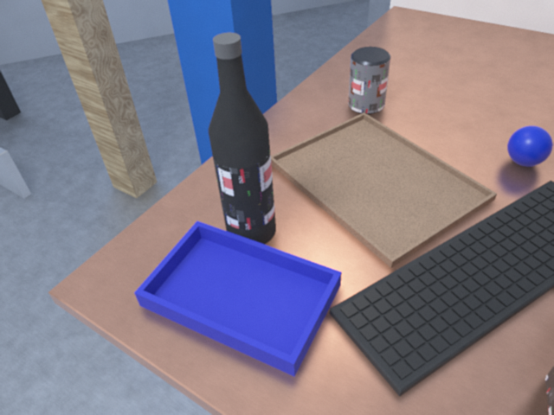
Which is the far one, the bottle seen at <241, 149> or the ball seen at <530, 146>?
The ball is more distant.

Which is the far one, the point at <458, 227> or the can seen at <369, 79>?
The can seen at <369, 79> is more distant.

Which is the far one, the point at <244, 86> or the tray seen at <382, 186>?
The tray seen at <382, 186> is more distant.

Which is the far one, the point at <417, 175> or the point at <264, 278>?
The point at <417, 175> is more distant.

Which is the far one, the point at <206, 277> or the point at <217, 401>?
The point at <206, 277> is more distant.

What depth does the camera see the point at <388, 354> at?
About 53.8 centimeters from the camera.

